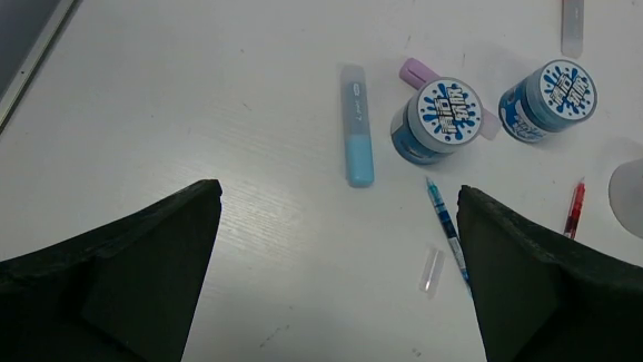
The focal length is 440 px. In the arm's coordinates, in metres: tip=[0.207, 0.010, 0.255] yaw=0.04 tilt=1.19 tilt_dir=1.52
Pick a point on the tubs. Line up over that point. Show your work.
Tubs: pixel (443, 119)
Where the gripper would land: (282, 245)
Offset right in the picture ≈ 0.123 m
Offset up in the picture ≈ 0.102 m
Picture right, in the arm's axes = (cos(yaw), sin(yaw)) = (cos(0.04), sin(0.04)) = (0.999, 0.040)
Picture up, in the arm's axes = (-sin(yaw), cos(yaw)) = (-0.040, 0.999)
Move = offset right * picture right + offset up * picture up = 0.123 * (0.999, 0.040) + 0.102 * (-0.040, 0.999) = (0.119, 0.107) m
Goal = tip + move = (0.207, 0.010) + (0.119, 0.107) = (0.326, 0.117) m
Length of the move = sqrt(0.119^2 + 0.107^2) = 0.160 m
Lined up already (within 0.02 m)? 0.160 >= 0.02, so no
